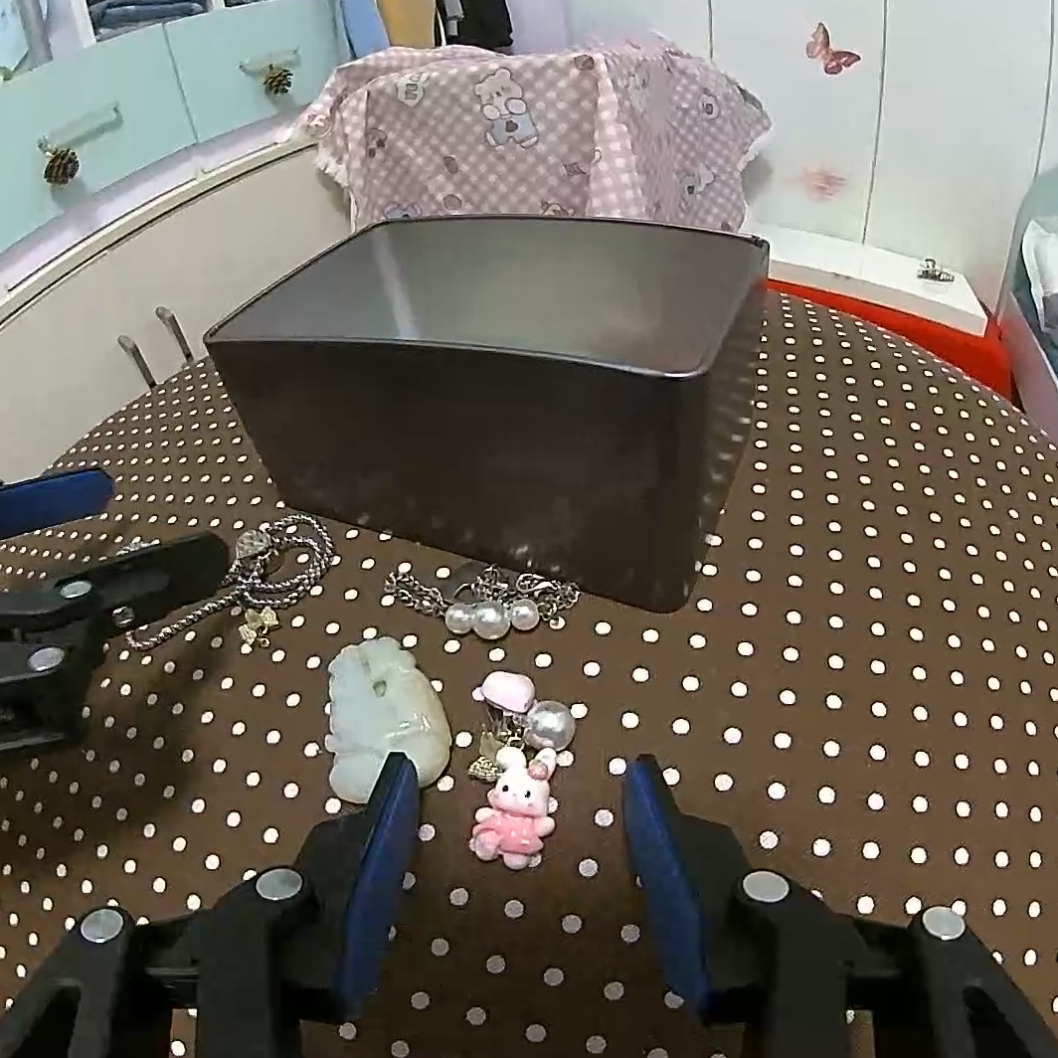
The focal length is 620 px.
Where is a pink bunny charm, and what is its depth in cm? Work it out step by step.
Location: (511, 829)
Opposite edges: (487, 796), (550, 815)
Size in pixels = √((550 - 487)² + (815 - 796)²) = 66 px
Actual size ≈ 1.4 cm
Distance from the camera = focal length · actual size / size in pixels = 620 · 1.4 / 66 = 13.2 cm
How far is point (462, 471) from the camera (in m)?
0.144
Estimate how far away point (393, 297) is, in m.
0.141
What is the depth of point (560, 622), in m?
0.155
